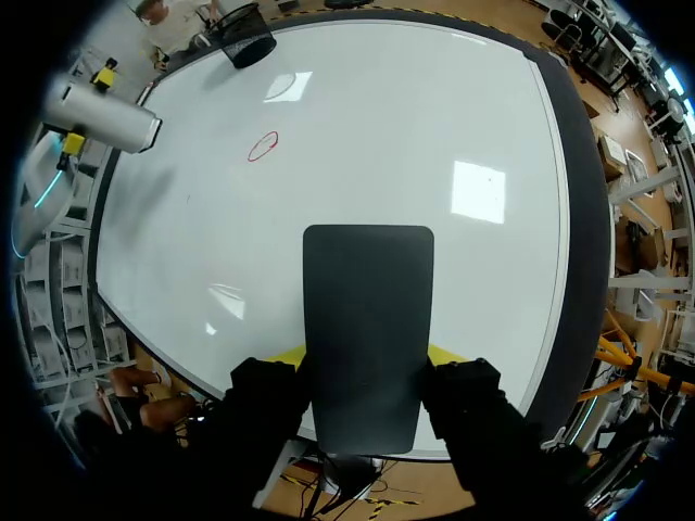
range delta the spot at pixel x=298, y=307 minus the spot at pixel x=405, y=314 ... 4.8 inches.
nearer item, the spot at pixel x=489, y=304 vs the spot at pixel x=247, y=353 ... The spot at pixel x=489, y=304.
lens-to-spot at pixel x=361, y=188 distance ... 7.8 inches.
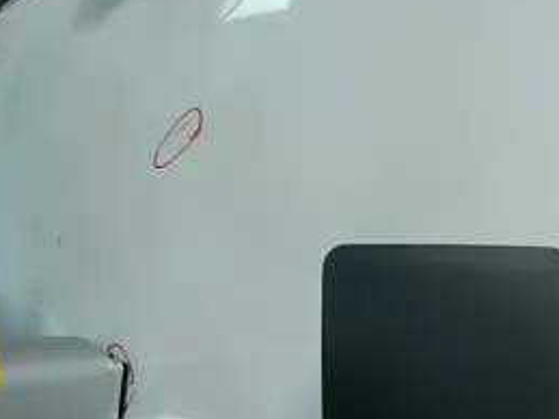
nearer item, the spot at pixel x=102, y=93 vs the spot at pixel x=102, y=322 ... The spot at pixel x=102, y=322.
lens-to-spot at pixel x=415, y=186 distance ... 8.1 inches.
